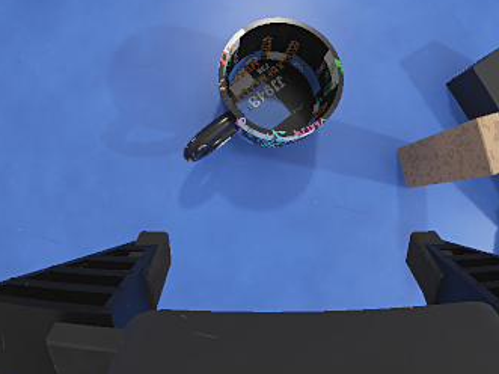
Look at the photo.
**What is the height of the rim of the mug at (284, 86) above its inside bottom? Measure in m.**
0.057 m

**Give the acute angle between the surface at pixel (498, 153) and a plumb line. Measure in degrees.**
90°

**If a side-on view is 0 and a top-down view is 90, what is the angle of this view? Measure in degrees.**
85°

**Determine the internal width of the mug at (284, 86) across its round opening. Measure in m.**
0.067 m

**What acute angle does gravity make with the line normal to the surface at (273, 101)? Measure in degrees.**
0°

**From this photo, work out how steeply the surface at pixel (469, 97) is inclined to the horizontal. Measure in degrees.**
90°

